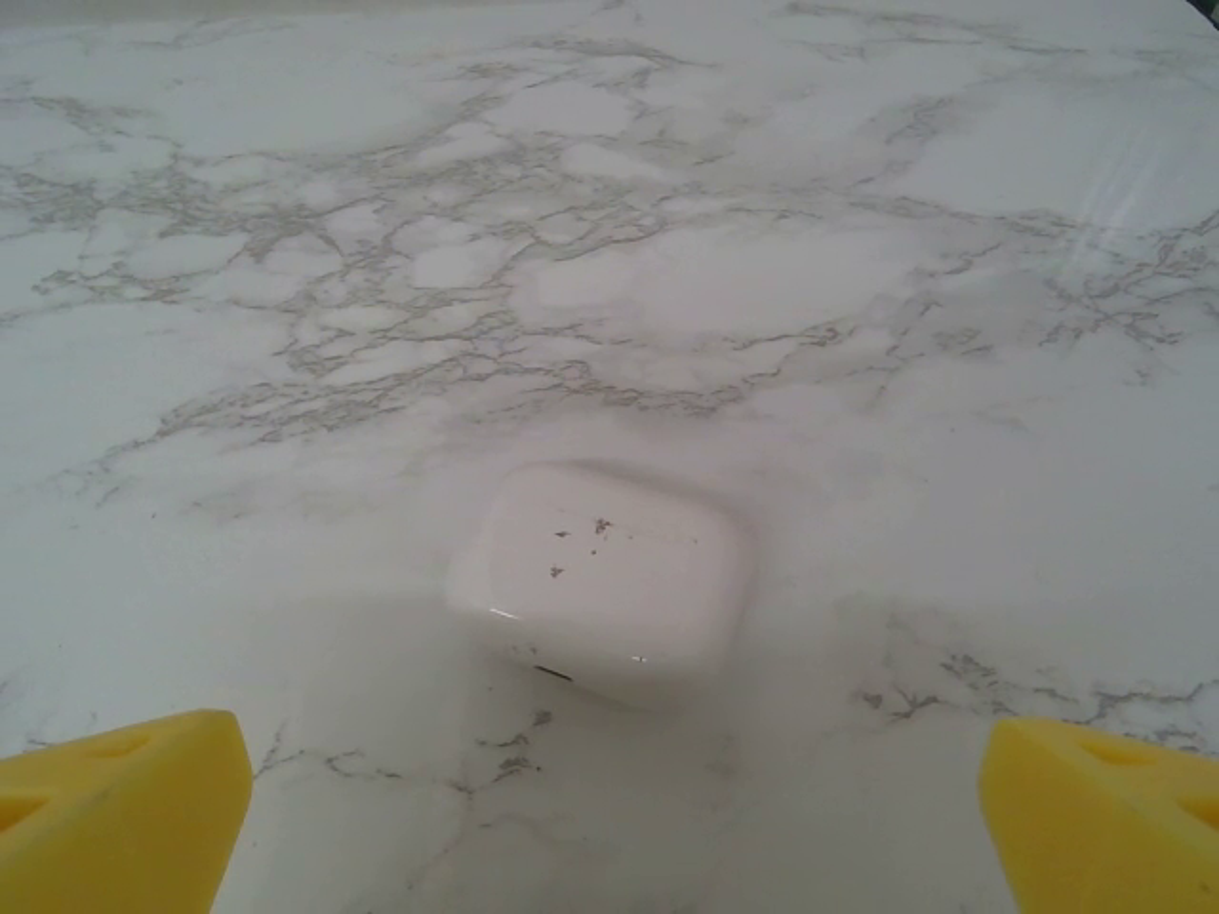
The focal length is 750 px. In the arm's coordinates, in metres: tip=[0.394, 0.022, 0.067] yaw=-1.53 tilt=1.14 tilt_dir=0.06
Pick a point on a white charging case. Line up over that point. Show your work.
White charging case: at (599, 579)
Where the gripper would land: (628, 851)
Gap right in the image ≈ -0.005 m
Gap up in the image ≈ 0.044 m
Image right, in the arm's axes = (cos(yaw), sin(yaw)) = (cos(-1.53), sin(-1.53)) = (0.041, -0.999)
Image up, in the arm's axes = (-sin(yaw), cos(yaw)) = (0.999, 0.041)
Move = gap right · image right + gap up · image up = -0.005 · (0.041, -0.999) + 0.044 · (0.999, 0.041) = (0.044, 0.007) m
Target = tip + move = (0.394, 0.022) + (0.044, 0.007) = (0.438, 0.029) m
Distance to move = √(0.044² + 0.007²) = 0.045 m
Already lined up (within 0.02 m)? 0.045 ≥ 0.02, so no
